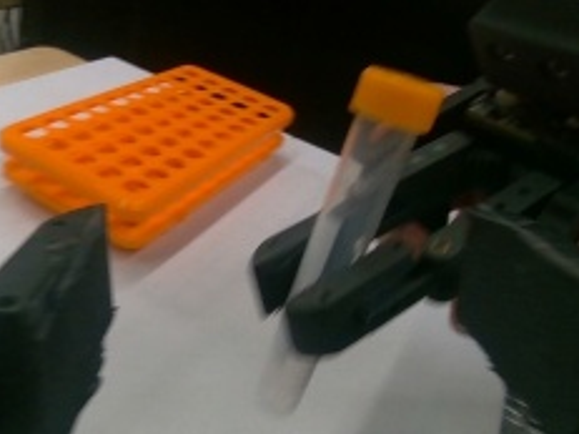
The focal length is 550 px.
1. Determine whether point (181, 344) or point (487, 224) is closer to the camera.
I'd say point (487, 224).
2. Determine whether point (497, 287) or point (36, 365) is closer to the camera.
I'd say point (36, 365).
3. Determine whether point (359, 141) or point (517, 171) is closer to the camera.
I'd say point (359, 141).
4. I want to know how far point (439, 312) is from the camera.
15.5 in, roughly.
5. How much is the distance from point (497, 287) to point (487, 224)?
The distance is about 0.4 in.
